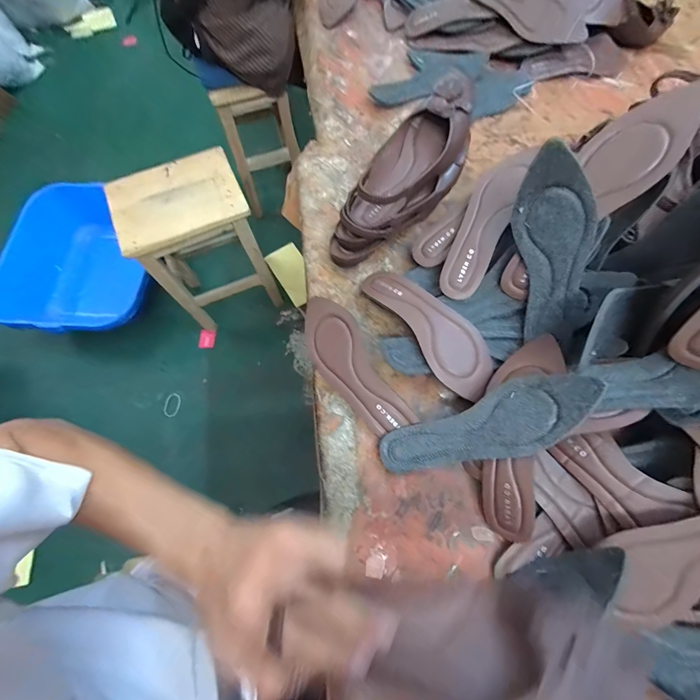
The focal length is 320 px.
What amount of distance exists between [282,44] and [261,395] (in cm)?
109.6

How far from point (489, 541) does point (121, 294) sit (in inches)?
70.97

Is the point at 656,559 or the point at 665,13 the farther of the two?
the point at 665,13

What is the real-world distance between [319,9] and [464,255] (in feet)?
2.782

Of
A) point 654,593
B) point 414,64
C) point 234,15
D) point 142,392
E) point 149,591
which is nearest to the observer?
point 654,593

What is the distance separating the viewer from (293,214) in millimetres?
639

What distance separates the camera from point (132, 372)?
1.339 m

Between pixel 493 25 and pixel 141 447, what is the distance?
153.5 centimetres

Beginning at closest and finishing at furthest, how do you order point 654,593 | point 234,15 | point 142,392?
point 654,593, point 234,15, point 142,392

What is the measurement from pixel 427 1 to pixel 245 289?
0.921 meters

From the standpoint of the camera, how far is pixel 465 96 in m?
0.458

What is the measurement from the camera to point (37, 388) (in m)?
1.376

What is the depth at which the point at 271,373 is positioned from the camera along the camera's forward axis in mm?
1239

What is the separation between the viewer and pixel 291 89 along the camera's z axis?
1051mm

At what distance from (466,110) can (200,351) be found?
3.824 feet

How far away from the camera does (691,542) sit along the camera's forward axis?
0.314m

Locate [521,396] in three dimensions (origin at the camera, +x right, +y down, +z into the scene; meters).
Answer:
(0.200, 0.054, 0.377)

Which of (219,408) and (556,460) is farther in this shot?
(219,408)

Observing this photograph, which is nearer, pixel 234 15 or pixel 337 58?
pixel 337 58

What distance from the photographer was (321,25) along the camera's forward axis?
2.604ft

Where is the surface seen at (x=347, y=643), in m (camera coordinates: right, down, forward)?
(-0.002, 0.195, 0.215)

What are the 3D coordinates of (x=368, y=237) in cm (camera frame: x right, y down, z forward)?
(2.8, -17.0, 49.0)

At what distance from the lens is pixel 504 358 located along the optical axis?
43.2 centimetres
